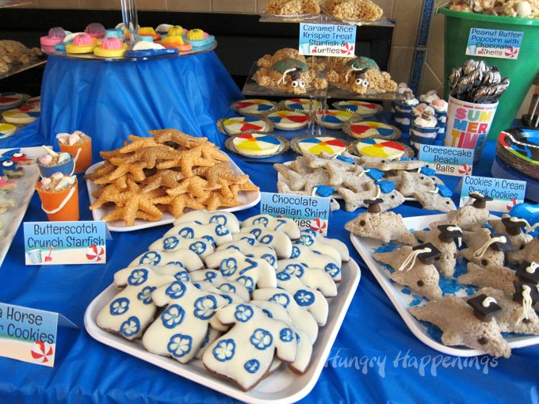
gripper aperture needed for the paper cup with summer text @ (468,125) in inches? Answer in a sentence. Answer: The paper cup with summer text @ (468,125) has a width of 3.7 inches.
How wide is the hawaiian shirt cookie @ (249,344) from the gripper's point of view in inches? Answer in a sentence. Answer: Width-wise, the hawaiian shirt cookie @ (249,344) comes in at 3.7 inches.
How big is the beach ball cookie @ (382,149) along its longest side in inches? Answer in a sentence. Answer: In the real world, the longest dimension of the beach ball cookie @ (382,149) is about 3.9 inches.
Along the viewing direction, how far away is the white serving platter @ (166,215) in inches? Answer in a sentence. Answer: By my estimate, the white serving platter @ (166,215) is 36.0 inches from the camera.
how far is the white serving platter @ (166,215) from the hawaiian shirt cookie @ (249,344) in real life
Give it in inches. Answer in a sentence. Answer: The real-world distance between the hawaiian shirt cookie @ (249,344) and the white serving platter @ (166,215) is approximately 11.6 inches.
